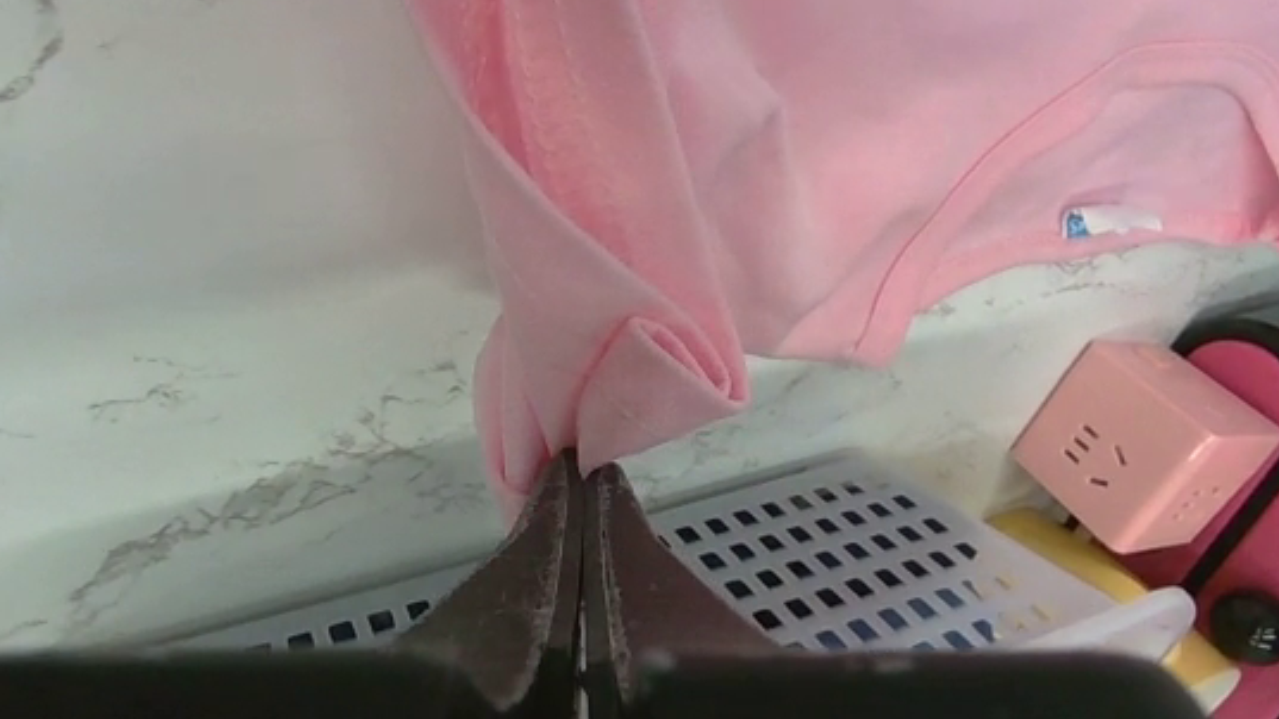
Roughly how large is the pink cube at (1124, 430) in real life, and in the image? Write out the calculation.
Real size ~ 7.6 cm
Edges: (1063, 379), (1218, 508)
Size in the image = sqrt((1218 - 1063)**2 + (508 - 379)**2) = 202 px
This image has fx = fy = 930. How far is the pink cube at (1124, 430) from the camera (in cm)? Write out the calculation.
Depth = focal length * real size / size in the image = 930 * 7.6 / 202 = 35.0 cm
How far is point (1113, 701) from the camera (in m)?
0.033
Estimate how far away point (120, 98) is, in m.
0.163
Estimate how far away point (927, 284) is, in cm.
28.0
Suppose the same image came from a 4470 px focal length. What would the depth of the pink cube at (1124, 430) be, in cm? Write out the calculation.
Depth = focal length * real size / size in the image = 4470 * 7.6 / 202 = 168.2 cm
